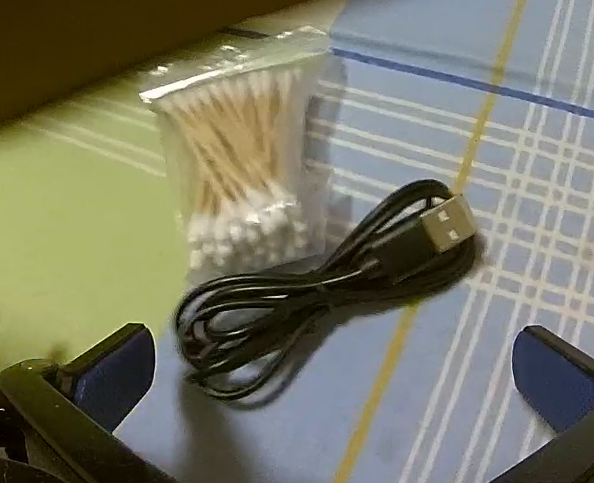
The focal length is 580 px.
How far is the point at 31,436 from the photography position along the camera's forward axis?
0.076 meters

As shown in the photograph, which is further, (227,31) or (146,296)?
(227,31)

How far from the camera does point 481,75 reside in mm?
201

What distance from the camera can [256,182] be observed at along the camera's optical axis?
17.3 cm

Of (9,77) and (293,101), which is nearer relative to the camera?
(293,101)

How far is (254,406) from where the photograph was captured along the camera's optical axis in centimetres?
16.8

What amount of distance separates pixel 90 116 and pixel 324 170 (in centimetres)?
10.6

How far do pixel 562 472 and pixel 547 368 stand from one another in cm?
5.3

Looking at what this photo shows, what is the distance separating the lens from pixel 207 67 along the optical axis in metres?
0.213

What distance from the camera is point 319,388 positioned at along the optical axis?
0.166 metres

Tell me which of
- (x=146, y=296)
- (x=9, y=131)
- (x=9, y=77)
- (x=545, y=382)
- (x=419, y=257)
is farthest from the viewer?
(x=9, y=131)

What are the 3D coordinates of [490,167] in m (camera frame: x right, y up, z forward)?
(0.064, 0.024, 0.186)

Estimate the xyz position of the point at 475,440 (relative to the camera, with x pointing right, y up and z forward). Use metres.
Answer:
(0.048, -0.055, 0.150)

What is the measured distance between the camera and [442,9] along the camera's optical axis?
21.8 cm

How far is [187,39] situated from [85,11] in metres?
0.047

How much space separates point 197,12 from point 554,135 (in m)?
0.146

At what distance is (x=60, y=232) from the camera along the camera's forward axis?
0.690 feet
